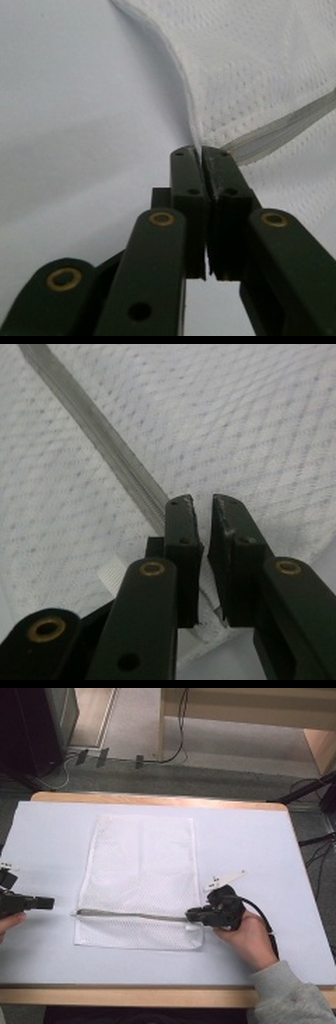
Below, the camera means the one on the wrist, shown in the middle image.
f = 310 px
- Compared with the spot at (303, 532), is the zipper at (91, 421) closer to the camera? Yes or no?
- No.
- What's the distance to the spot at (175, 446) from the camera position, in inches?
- 4.4 inches.
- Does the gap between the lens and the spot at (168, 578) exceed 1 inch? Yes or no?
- Yes.
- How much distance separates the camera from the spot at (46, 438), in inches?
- 5.4 inches.
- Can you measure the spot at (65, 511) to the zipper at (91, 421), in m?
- 0.044 metres.
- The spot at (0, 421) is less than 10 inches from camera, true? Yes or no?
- Yes.
